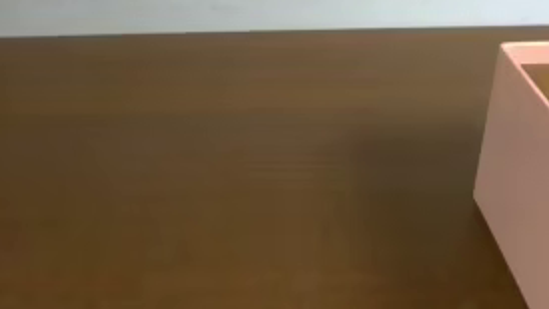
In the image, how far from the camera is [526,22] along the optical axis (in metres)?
0.619

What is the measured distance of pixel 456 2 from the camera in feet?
2.000

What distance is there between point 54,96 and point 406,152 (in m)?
0.280

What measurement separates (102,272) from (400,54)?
0.332 m

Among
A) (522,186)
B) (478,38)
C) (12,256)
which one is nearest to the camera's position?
(522,186)

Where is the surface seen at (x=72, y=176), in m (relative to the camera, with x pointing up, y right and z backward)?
(-0.014, -0.132, -0.423)

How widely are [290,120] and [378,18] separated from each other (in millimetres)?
198

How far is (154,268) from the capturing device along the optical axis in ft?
1.149

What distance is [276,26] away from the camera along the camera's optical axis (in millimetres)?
623

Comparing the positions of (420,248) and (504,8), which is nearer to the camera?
(420,248)

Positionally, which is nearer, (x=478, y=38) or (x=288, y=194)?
(x=288, y=194)

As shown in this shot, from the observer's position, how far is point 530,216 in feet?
1.030

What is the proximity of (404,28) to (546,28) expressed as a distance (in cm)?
13.2

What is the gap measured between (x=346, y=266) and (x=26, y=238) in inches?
7.18

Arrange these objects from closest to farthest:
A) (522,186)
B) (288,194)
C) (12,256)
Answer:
(522,186) < (12,256) < (288,194)

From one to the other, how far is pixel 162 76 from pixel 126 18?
0.114 m

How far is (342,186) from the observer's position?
40.9cm

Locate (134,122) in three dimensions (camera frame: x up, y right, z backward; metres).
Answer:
(0.024, -0.104, -0.477)

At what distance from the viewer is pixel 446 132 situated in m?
0.458

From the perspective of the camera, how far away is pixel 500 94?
1.144 feet

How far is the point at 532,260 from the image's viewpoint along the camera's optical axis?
31.5 cm

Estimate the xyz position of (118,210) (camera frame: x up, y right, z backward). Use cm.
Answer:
(-3.3, -9.5, -39.4)

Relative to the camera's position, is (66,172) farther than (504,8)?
No
